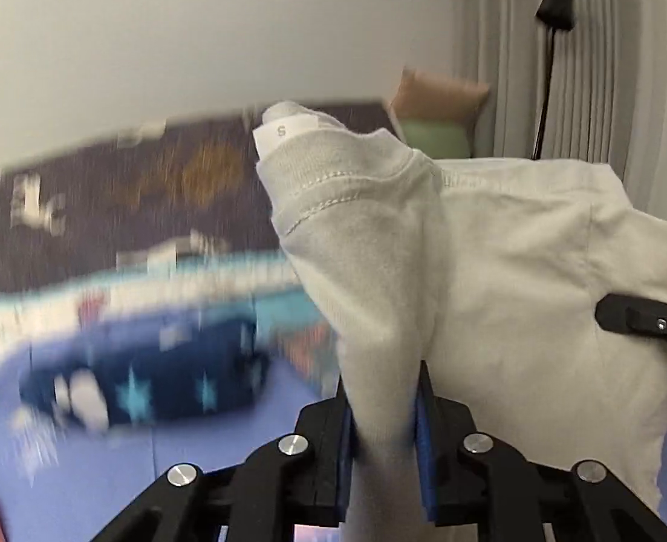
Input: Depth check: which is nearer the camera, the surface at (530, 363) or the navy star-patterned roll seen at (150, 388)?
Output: The surface at (530, 363), by the look of it.
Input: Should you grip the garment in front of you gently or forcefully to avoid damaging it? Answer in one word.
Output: Gently
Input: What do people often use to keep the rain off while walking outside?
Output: An umbrella
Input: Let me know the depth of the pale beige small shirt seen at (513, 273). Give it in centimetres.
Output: Looks like 16.7 centimetres.
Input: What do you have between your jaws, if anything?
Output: A pale fabric garment
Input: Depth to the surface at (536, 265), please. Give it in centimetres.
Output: Approximately 17.0 centimetres.
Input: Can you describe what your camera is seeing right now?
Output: A gripper is holding up a pale garment in front of a bed with colorful bedding, with a grey curtain in the background.
